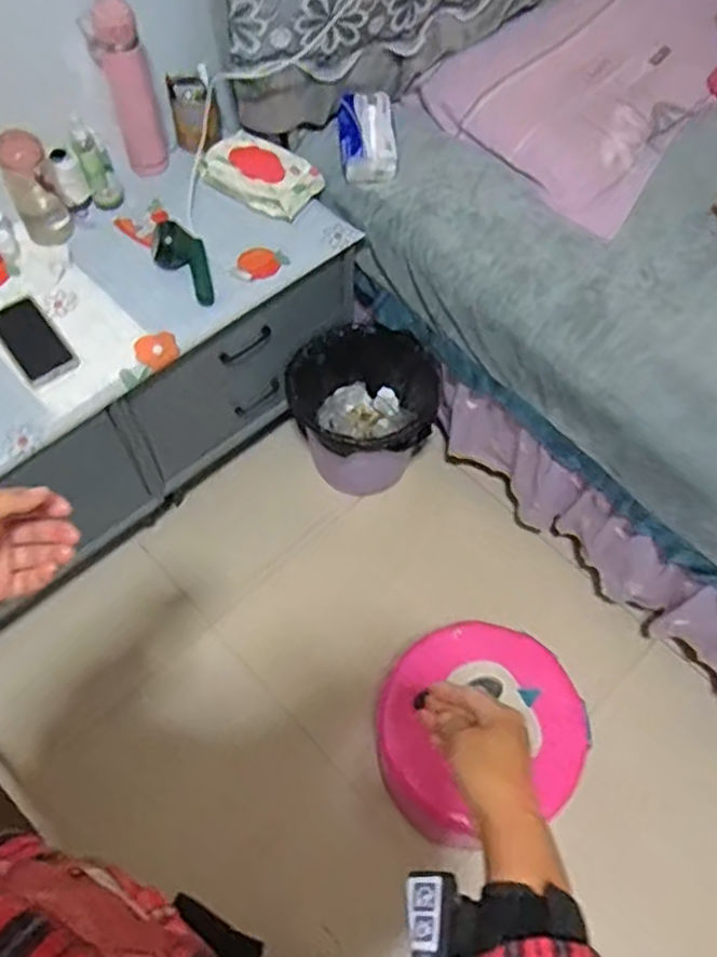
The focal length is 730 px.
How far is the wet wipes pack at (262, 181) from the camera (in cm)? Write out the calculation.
Endpoints: (210, 148), (310, 200)
True size ≈ 19.9 cm
Size in pixels = √((310 − 210)² + (200 − 148)²) = 113 px
Distance = focal length × true size / size in pixels = 730 × 19.9 / 113 = 128.6 cm
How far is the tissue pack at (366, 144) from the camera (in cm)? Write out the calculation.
Endpoints: (359, 92), (371, 183)
True size ≈ 16.0 cm
Size in pixels = √((371 − 359)² + (183 − 92)²) = 92 px
Distance = focal length × true size / size in pixels = 730 × 16.0 / 92 = 127.0 cm
